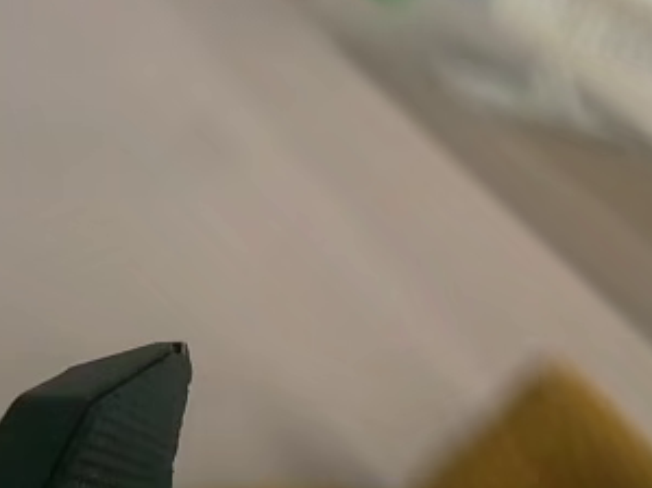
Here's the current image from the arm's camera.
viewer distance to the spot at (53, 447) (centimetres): 7.1
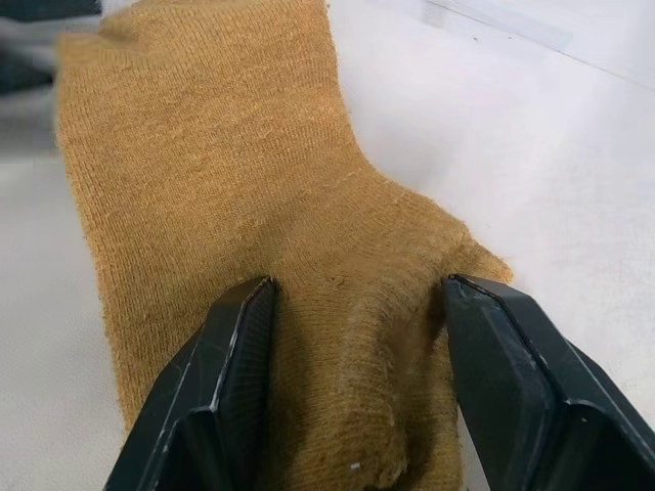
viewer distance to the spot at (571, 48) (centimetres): 18.7
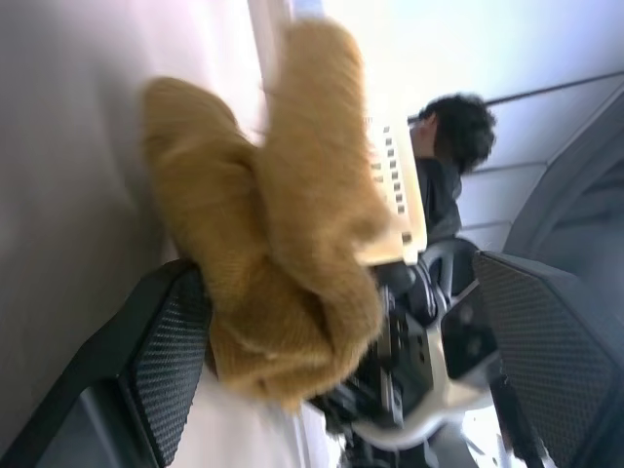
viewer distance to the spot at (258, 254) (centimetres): 8.6
